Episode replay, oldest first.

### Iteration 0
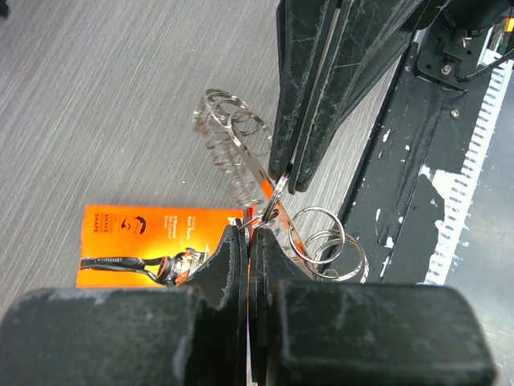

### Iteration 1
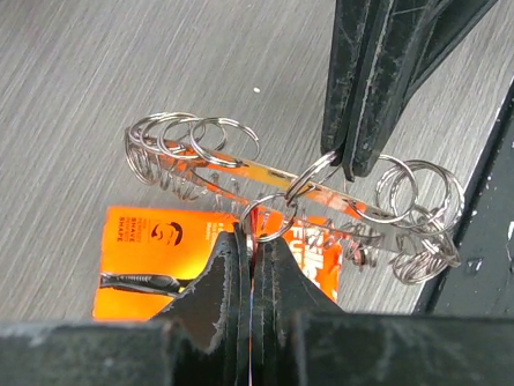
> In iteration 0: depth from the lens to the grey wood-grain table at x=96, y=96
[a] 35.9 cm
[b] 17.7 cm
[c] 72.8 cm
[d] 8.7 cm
a
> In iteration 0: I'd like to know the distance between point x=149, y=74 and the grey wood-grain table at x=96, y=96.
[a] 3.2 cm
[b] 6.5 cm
b
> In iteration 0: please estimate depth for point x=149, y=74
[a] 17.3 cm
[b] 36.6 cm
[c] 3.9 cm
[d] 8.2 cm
b
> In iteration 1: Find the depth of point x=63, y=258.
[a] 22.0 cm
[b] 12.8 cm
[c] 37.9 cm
c
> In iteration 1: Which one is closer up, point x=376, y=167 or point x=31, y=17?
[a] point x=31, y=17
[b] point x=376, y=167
b
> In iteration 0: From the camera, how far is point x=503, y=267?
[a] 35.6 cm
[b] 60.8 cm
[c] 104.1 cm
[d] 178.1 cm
a
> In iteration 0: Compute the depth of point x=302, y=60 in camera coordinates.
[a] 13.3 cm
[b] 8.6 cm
b
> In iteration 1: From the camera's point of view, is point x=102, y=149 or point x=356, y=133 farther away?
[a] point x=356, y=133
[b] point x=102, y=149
b
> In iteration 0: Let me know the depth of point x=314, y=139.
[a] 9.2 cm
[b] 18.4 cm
a
